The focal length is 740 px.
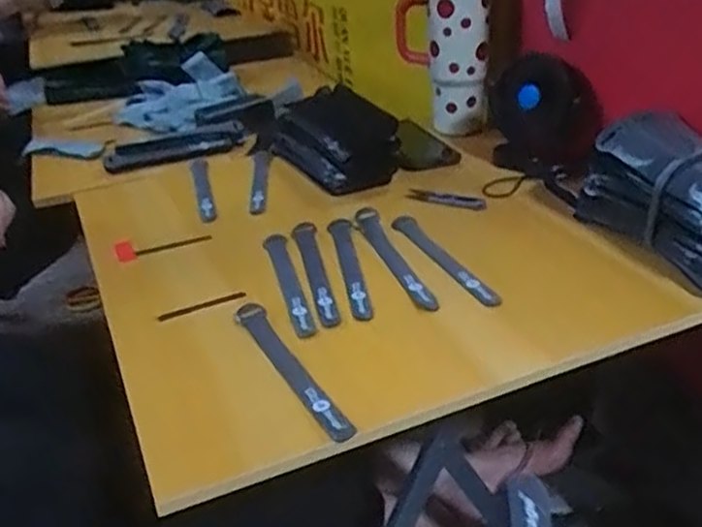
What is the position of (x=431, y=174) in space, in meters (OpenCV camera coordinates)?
(0.118, -0.129, 1.073)

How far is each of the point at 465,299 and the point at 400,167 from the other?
1.261ft

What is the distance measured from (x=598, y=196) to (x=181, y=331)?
50.8 centimetres

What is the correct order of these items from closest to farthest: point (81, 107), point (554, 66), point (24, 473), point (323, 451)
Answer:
point (323, 451) → point (24, 473) → point (554, 66) → point (81, 107)

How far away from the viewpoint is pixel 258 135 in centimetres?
144.2

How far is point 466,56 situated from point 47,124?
3.923 ft

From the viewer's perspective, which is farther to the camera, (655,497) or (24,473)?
(655,497)

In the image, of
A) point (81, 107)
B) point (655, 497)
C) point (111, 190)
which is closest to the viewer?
point (655, 497)

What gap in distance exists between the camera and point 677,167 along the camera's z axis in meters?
0.773

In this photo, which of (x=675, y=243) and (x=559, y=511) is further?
(x=559, y=511)

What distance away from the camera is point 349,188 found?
3.434 feet

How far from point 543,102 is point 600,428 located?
551mm

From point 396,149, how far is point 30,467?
2.044ft

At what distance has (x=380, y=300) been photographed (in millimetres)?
737

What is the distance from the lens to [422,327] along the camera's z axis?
0.719m

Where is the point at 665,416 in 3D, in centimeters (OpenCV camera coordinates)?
(51.0, 24.7, 119.2)

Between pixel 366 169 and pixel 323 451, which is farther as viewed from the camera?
pixel 366 169

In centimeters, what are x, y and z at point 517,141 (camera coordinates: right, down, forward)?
(24.8, -18.2, 109.9)

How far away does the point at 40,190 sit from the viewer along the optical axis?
51.56 inches

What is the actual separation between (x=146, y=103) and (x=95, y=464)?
1415mm

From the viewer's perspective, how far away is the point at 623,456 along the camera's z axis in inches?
48.04

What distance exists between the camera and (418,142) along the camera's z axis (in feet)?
4.717

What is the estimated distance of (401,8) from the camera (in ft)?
4.367
